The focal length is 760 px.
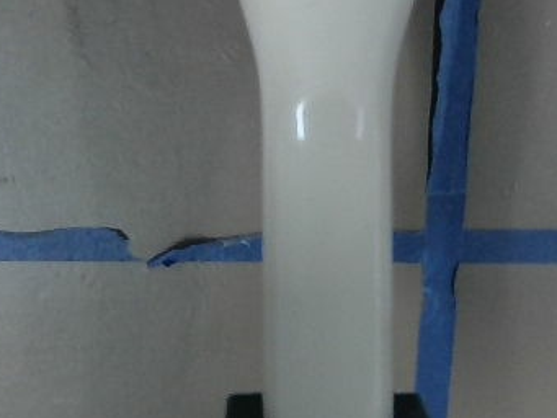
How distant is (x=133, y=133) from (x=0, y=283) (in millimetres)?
59

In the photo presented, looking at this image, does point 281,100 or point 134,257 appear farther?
point 134,257

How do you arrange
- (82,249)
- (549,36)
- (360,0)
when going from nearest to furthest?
(360,0) → (549,36) → (82,249)

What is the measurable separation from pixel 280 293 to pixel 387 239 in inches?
0.80

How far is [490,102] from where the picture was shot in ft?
0.614

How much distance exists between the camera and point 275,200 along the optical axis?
126 mm

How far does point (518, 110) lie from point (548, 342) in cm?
6.8

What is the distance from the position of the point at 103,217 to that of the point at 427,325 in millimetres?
93

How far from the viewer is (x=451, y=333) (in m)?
0.213

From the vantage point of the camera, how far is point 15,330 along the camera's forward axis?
0.216 meters

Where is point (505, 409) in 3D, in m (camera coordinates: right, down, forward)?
(0.065, 0.057, 0.222)

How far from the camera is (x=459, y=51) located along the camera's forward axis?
0.182m

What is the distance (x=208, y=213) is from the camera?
0.658 ft

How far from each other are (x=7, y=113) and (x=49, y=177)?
20 mm

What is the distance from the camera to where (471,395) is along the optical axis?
0.221 metres

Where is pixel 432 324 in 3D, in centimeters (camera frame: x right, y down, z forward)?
(4.2, 3.2, 21.2)

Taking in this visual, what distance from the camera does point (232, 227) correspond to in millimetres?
202

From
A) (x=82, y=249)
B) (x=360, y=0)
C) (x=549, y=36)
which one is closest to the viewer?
(x=360, y=0)

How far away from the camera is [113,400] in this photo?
22.4cm

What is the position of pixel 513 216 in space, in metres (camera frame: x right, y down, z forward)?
(0.061, 0.002, 0.199)

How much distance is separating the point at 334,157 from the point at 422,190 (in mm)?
79

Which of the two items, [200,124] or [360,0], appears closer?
[360,0]

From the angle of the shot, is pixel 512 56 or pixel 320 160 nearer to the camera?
pixel 320 160
